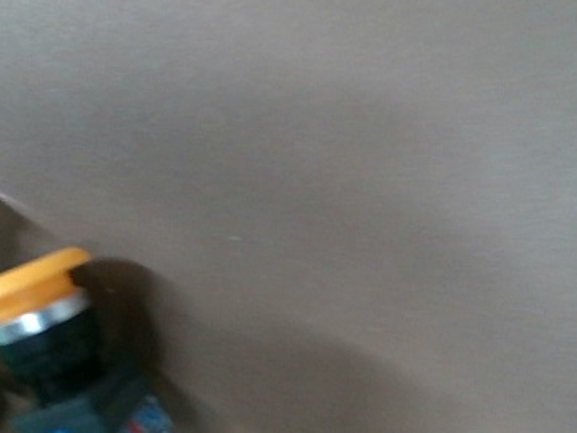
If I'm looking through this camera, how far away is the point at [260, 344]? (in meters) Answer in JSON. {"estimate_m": 0.183}
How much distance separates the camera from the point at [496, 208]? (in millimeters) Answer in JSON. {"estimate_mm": 169}
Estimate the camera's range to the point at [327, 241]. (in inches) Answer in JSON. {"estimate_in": 7.0}
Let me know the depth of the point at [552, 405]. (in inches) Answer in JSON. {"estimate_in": 6.6}
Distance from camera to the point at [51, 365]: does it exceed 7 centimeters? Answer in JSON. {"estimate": true}
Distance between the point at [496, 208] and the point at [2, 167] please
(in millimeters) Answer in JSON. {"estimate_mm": 153}
